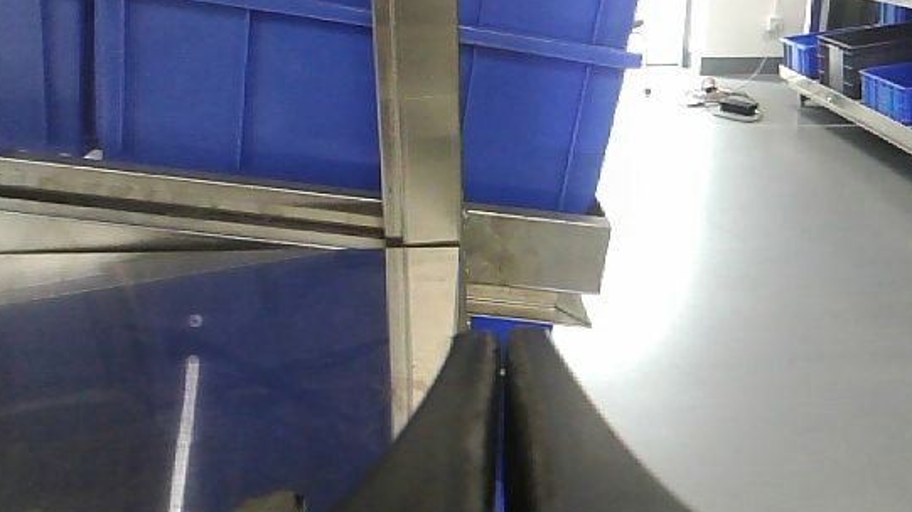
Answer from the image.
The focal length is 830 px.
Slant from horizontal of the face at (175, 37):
86 deg
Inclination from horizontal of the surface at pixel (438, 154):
89 deg
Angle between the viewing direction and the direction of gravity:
67 deg
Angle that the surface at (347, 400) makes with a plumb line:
90 deg
